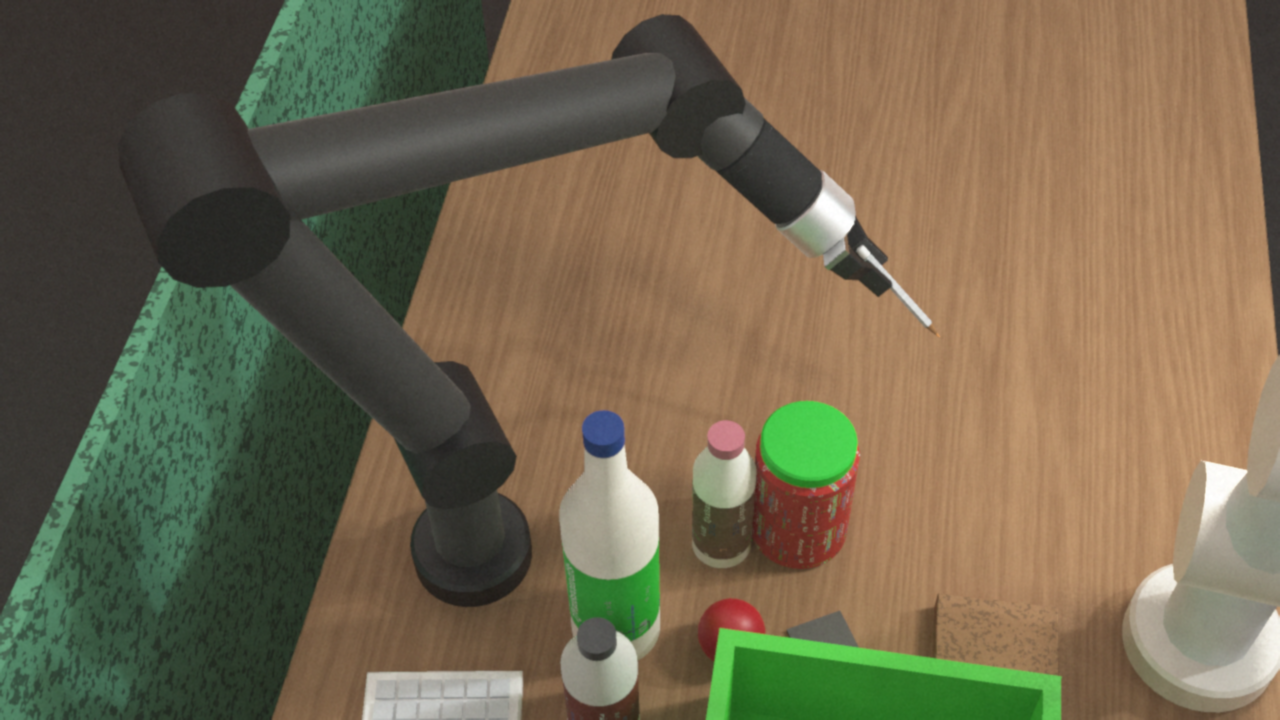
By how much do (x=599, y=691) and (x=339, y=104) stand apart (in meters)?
0.888

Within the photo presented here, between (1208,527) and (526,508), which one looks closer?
(1208,527)

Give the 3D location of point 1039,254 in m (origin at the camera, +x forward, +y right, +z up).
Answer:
(1.592, 0.406, 0.107)

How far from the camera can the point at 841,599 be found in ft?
4.461

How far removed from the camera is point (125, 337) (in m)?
2.727

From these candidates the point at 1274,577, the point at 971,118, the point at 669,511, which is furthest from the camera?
the point at 971,118

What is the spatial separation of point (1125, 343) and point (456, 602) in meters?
0.690

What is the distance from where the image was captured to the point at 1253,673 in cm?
127.3

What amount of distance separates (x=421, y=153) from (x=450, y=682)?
48.8 centimetres

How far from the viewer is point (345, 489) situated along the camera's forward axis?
2029 mm

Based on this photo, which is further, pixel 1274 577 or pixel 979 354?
pixel 979 354

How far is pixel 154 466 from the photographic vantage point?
1.430m

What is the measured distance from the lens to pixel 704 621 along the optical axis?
129.9 cm

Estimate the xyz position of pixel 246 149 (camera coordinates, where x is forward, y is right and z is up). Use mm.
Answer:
(926, -233, 124)

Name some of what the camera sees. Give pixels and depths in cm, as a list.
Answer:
- jar (804, 484): 126.9 cm

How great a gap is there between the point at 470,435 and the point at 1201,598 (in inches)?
22.95

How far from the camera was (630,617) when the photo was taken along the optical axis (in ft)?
4.140

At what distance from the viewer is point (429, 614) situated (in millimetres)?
1358
